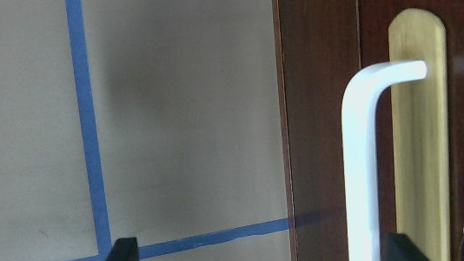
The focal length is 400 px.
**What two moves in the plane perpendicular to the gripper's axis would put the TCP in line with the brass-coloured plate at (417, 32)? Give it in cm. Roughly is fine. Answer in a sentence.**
In gripper coordinates, pointing the fingers straight at the brass-coloured plate at (417, 32) calls for a shift of 6 centimetres to the right and 8 centimetres up.

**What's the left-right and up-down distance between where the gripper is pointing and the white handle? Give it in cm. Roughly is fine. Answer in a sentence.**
To center the white handle on the tool axis, the gripper moves 4 centimetres to the right and 6 centimetres up.

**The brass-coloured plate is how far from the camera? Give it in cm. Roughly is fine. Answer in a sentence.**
From the viewpoint of this photo, the brass-coloured plate is 16 centimetres away.

